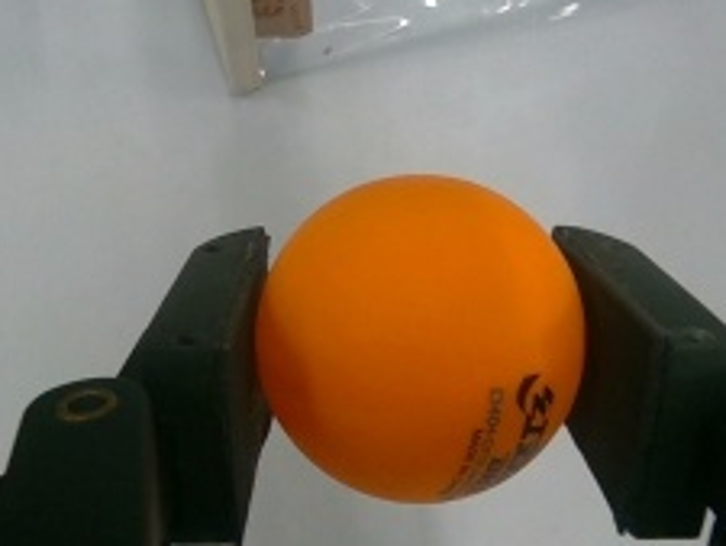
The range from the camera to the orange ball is 83 mm.
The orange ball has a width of 43 mm.
